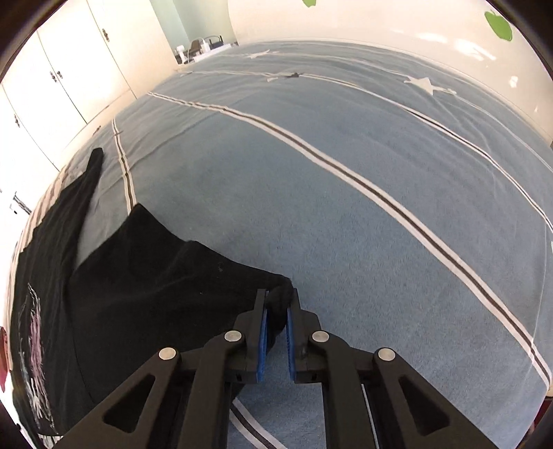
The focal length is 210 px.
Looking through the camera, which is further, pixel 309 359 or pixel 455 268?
pixel 455 268

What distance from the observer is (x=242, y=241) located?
0.526 feet

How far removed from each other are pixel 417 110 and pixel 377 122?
9.0cm

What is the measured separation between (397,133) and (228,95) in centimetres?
29.0

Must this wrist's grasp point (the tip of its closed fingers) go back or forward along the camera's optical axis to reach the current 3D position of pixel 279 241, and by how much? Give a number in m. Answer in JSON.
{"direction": "forward", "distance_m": 0.025}

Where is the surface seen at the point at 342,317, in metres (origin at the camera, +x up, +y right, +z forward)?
(-0.048, 0.040, 0.120)

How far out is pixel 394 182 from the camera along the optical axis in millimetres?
159

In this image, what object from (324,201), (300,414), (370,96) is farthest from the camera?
(370,96)

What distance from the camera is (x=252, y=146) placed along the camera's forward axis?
8.41 inches

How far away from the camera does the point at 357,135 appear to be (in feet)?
0.643

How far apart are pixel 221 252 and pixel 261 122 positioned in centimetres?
17.5

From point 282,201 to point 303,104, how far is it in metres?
0.171

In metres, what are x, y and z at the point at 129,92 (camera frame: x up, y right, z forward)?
(0.984, -0.987, 0.908)

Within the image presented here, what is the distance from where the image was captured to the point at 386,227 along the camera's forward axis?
0.463ft

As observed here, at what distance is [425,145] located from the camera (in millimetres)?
174

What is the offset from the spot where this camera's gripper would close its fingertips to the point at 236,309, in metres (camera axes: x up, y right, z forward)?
(-0.009, -0.027, 0.001)

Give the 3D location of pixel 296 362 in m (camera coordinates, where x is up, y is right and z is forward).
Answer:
(-0.045, 0.007, 0.068)

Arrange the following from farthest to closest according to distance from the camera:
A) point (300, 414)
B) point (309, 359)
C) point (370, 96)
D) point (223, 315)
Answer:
point (370, 96) > point (223, 315) > point (300, 414) > point (309, 359)

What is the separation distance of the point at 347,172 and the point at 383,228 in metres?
0.062

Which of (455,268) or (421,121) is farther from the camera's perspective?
(421,121)

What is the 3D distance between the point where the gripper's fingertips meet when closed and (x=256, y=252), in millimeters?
39

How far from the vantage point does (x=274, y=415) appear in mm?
95

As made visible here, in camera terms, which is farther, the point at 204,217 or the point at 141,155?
the point at 141,155

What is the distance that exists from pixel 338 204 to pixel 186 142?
22.3 cm

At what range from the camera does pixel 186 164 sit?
226mm

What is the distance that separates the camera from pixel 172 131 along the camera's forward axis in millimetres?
285

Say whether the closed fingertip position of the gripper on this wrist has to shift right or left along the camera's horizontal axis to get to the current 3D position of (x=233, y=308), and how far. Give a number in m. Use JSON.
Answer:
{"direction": "left", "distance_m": 0.029}
